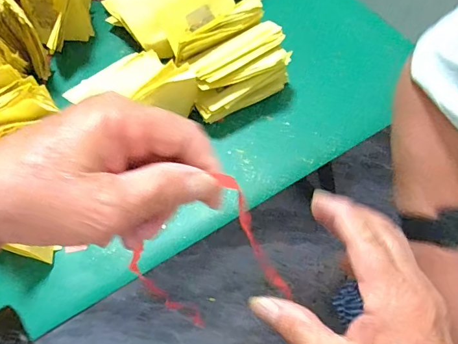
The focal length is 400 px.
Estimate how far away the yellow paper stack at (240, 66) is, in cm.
58.2
